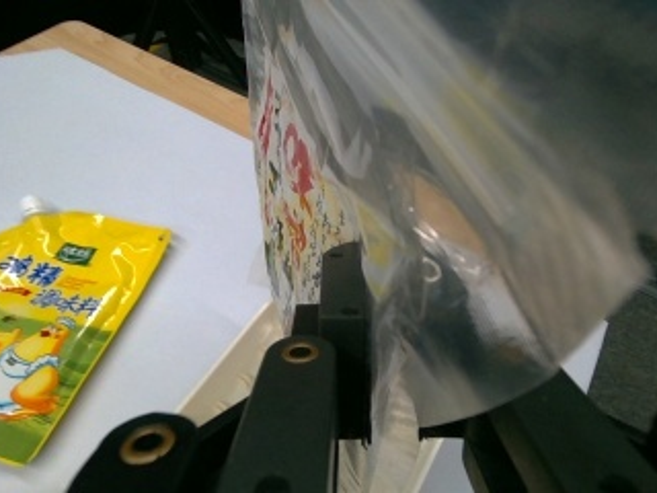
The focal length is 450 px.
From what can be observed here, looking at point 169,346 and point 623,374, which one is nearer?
point 169,346

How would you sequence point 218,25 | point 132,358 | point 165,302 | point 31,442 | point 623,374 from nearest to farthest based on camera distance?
point 31,442
point 132,358
point 165,302
point 623,374
point 218,25

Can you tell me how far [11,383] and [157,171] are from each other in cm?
23.4

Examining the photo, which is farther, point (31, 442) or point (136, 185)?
point (136, 185)

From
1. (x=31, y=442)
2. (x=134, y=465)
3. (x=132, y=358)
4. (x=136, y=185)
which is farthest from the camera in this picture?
(x=136, y=185)

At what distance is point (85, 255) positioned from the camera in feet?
1.296

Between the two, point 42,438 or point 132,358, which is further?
point 132,358

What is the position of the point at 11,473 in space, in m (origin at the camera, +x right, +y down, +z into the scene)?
(-0.210, 0.151, 0.301)

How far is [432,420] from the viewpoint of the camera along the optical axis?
0.073 meters

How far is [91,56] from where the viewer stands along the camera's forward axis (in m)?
0.599

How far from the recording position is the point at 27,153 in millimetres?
477

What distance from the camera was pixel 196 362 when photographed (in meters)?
0.348

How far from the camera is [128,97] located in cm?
53.5

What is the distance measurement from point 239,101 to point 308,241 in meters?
0.459

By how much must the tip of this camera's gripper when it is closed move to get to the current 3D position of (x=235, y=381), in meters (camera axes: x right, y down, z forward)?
(-0.078, 0.089, 0.206)

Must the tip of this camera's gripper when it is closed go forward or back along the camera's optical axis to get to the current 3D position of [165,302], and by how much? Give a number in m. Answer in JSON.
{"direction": "forward", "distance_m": 0.266}

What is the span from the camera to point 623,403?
1.000 metres

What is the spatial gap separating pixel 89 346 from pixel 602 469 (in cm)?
36.5

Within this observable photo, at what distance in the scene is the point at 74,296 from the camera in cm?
36.7

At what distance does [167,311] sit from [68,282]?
8.7 cm

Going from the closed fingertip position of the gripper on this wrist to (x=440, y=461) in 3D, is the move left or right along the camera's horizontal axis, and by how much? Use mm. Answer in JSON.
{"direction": "right", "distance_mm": 67}

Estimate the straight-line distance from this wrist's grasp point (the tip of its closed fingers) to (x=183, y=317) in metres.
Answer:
0.295

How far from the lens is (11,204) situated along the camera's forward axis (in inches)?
17.14

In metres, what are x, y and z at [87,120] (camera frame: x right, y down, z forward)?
(-0.272, -0.143, 0.510)

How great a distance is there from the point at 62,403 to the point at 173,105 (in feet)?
1.140

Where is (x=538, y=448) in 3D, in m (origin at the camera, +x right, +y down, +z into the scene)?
(0.025, 0.024, 0.053)

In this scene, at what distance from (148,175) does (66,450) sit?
26.2 centimetres
